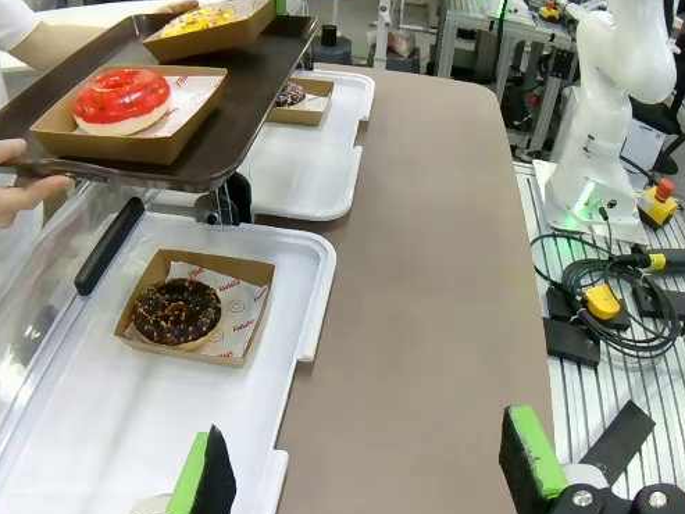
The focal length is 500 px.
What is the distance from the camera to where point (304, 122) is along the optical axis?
2.704 ft

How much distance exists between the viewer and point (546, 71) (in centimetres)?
224.3

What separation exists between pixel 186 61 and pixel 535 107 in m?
2.317

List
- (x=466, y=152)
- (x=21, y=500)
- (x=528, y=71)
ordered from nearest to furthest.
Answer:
(x=21, y=500), (x=466, y=152), (x=528, y=71)

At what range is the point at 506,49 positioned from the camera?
88.32 inches

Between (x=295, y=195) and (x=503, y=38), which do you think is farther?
(x=503, y=38)

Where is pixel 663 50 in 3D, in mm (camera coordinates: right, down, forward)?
(520, -338, 650)

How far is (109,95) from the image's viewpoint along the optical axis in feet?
1.261

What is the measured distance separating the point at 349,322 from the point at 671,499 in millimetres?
461

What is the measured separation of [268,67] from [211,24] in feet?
0.286

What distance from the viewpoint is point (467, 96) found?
38.61 inches

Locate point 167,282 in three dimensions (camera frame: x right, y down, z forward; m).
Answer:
(-0.192, 0.027, 0.528)

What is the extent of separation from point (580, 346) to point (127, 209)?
2.152 feet

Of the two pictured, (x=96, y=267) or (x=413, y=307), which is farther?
(x=413, y=307)

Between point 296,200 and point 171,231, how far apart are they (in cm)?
17.2

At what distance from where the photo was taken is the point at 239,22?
500mm

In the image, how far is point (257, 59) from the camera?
527 mm

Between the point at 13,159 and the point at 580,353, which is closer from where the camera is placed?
the point at 13,159

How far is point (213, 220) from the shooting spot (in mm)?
585

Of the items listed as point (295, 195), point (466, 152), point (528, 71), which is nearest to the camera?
point (295, 195)

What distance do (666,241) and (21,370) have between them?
1111mm

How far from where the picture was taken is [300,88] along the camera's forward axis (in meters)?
0.868

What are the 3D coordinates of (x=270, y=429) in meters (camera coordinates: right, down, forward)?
(-0.064, 0.155, 0.430)
